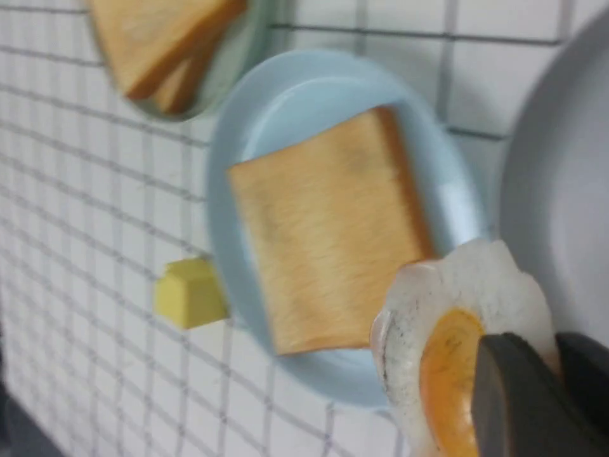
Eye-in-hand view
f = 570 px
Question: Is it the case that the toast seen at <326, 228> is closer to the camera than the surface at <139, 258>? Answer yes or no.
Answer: Yes

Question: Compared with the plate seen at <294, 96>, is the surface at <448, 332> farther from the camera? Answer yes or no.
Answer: No

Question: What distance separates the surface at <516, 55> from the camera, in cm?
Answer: 23.0 centimetres

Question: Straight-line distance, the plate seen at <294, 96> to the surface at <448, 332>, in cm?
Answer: 19.6 centimetres

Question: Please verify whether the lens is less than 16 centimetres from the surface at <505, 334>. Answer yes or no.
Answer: Yes

